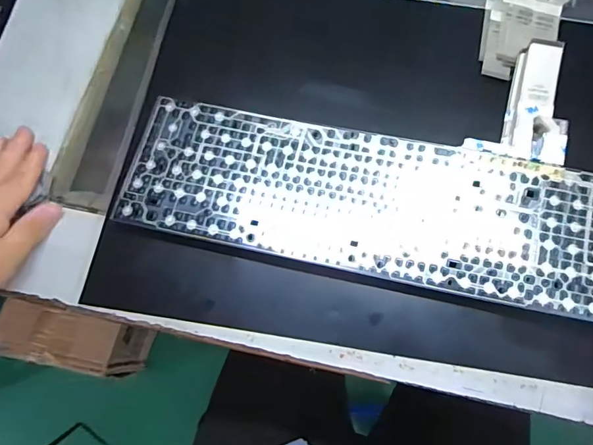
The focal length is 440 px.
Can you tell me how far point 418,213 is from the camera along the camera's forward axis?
35.7 cm

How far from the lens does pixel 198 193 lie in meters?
0.40

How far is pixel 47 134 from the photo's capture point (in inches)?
18.42

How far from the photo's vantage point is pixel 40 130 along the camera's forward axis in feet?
1.54

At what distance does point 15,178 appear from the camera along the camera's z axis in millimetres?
435

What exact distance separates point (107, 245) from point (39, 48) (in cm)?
22.5

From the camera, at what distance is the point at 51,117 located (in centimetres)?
47.2

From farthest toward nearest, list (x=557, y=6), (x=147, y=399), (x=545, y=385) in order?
(x=147, y=399) > (x=557, y=6) > (x=545, y=385)

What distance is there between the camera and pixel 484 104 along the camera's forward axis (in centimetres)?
38.5

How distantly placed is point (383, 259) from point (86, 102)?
0.33 m

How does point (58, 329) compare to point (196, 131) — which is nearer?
point (196, 131)

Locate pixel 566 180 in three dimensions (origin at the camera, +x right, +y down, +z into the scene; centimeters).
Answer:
(22.5, -3.5, 33.5)

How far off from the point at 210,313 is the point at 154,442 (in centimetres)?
99.7

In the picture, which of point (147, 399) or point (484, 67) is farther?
point (147, 399)

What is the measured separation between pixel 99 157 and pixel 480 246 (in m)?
0.35

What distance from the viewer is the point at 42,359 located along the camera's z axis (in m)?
1.10

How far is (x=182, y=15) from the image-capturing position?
472 mm

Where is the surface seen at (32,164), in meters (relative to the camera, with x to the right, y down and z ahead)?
(-0.235, -0.053, 0.448)

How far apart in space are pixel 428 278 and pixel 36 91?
1.365ft

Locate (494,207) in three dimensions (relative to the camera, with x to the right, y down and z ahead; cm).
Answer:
(16.5, -1.3, 34.5)

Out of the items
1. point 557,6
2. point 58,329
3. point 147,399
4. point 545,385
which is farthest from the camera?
point 147,399

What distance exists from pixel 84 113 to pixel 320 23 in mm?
245

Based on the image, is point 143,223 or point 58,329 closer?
point 143,223
